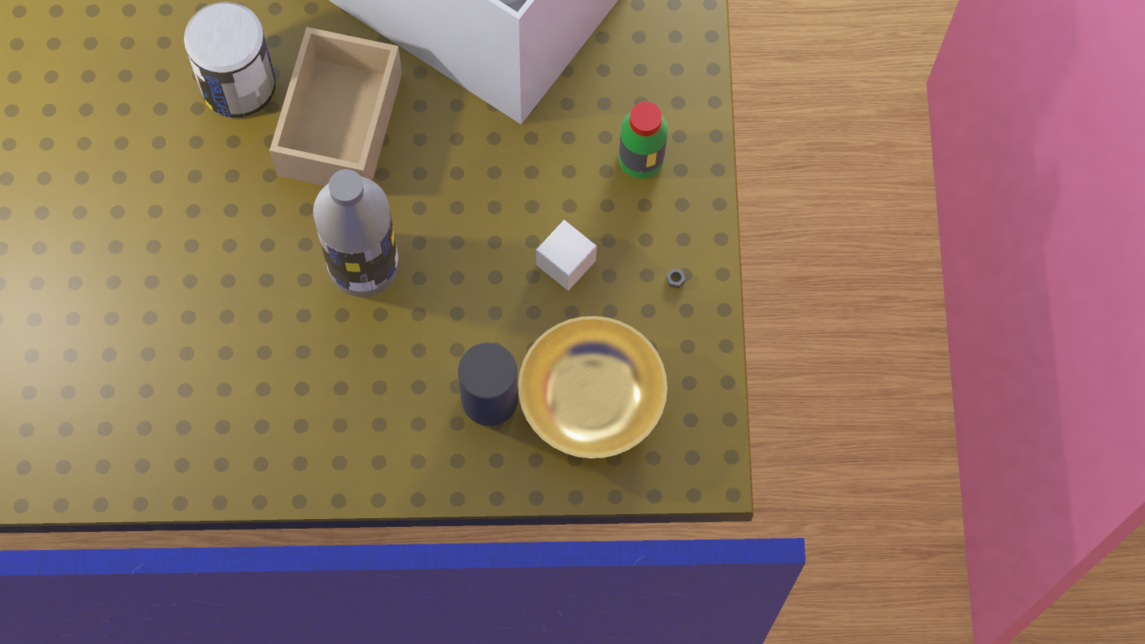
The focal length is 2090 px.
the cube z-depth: 2.0 m
